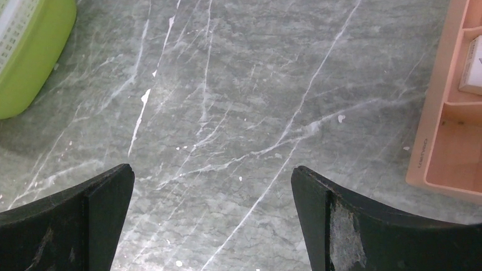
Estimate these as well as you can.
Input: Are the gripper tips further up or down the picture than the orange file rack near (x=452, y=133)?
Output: Down
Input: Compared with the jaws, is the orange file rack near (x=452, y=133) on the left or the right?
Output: Right
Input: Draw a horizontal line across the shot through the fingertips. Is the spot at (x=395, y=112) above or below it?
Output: Above
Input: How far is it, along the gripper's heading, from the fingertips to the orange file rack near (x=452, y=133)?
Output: About 110 millimetres
